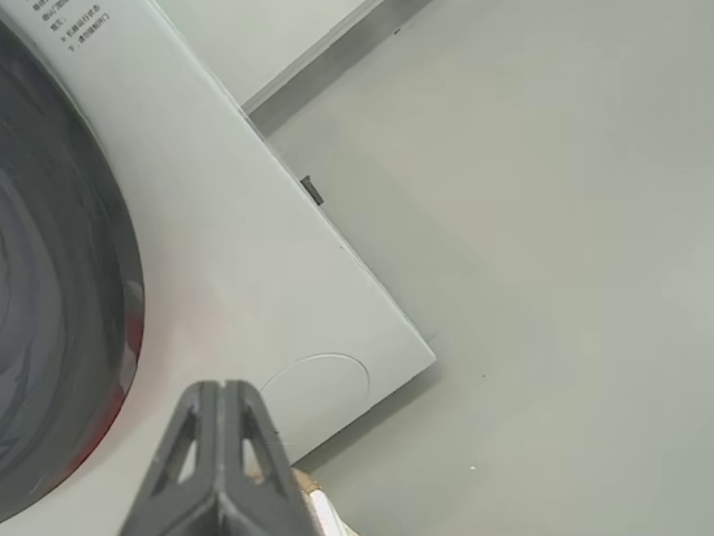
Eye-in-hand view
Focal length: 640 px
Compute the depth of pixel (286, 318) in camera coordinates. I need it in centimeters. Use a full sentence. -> As far as I can tell, pixel (286, 318) is 51.1 cm from the camera.
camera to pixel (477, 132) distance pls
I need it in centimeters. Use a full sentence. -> Looking through the camera, pixel (477, 132) is about 86.4 cm away.
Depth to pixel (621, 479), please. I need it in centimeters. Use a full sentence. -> In camera coordinates, pixel (621, 479) has a depth of 49.0 cm.
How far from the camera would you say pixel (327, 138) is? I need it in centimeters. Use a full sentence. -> Relative to the camera, pixel (327, 138) sits at a depth of 108.1 cm.
